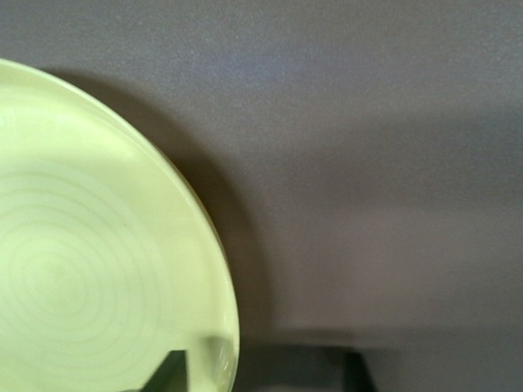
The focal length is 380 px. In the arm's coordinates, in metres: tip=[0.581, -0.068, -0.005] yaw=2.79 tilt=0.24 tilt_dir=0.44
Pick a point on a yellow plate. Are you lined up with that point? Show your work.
Yellow plate: pixel (76, 272)
Going straight down, the gripper lands at: (268, 370)
Offset right in the image: about -0.080 m
Offset up in the image: about 0.044 m
Image right, in the arm's axes = (cos(yaw), sin(yaw)) = (cos(2.79), sin(2.79)) = (-0.939, 0.344)
Image up, in the arm's axes = (-sin(yaw), cos(yaw)) = (-0.344, -0.939)
Move = offset right * image right + offset up * image up = -0.080 * (-0.939, 0.344) + 0.044 * (-0.344, -0.939) = (0.060, -0.069) m
New position = tip + move = (0.581, -0.068) + (0.060, -0.069) = (0.641, -0.137) m
Length of the move = sqrt(0.060^2 + (-0.069)^2) = 0.091 m
Lined up (within 0.02 m)? 0.091 >= 0.02, so no
